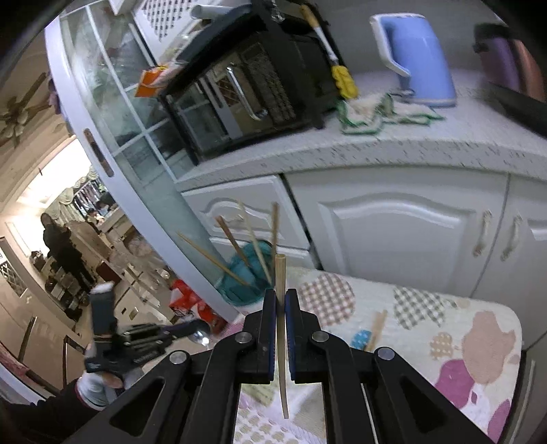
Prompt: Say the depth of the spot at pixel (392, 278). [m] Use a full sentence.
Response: From where the picture was taken, the spot at pixel (392, 278) is about 0.47 metres away.

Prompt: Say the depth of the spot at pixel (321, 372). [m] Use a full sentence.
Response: From where the picture was taken, the spot at pixel (321, 372) is about 0.06 metres away.

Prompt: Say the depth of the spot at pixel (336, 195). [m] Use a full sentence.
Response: From where the picture was taken, the spot at pixel (336, 195) is about 0.40 metres away.

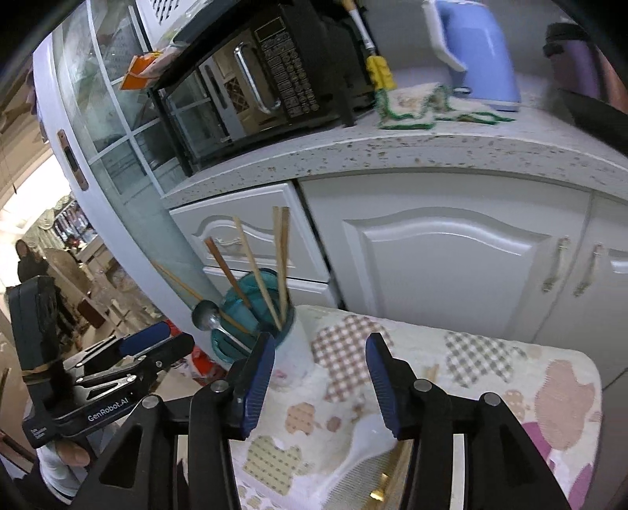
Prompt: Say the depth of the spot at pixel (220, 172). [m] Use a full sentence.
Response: From where the picture was taken, the spot at pixel (220, 172) is about 0.40 metres away.

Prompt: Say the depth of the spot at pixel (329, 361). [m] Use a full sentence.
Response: From where the picture was taken, the spot at pixel (329, 361) is about 0.35 metres away.

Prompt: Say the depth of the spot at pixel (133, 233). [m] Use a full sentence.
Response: From where the picture was taken, the spot at pixel (133, 233) is about 0.55 metres away.

